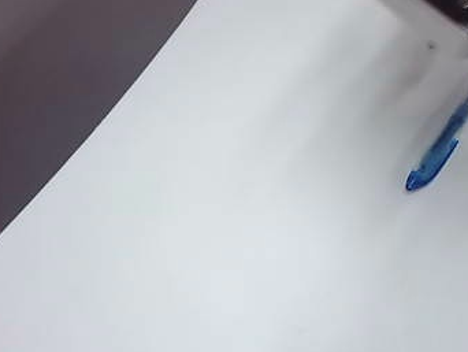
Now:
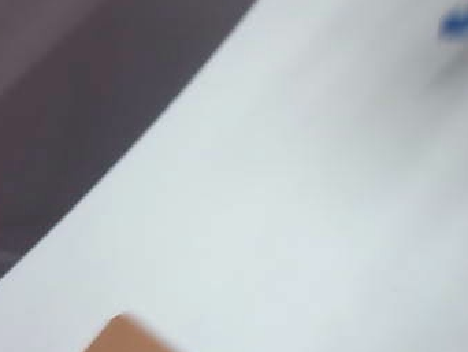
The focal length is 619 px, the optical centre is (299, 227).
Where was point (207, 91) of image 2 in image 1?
[101, 147]
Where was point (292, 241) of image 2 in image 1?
[192, 292]
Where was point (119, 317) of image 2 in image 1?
out of view
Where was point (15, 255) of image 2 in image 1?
out of view
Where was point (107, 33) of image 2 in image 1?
[2, 89]
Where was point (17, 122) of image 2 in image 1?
out of view
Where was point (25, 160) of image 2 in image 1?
out of view
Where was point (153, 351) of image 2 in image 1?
out of view
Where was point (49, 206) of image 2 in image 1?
out of view
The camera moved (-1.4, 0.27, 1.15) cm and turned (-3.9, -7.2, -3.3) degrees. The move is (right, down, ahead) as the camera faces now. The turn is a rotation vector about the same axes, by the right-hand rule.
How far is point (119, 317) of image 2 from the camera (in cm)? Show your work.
Same point in image 1: out of view, so can't triangulate
Estimated depth ≈ 36.4 cm
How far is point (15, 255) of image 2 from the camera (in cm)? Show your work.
Same point in image 1: out of view, so can't triangulate
Estimated depth ≈ 95.3 cm
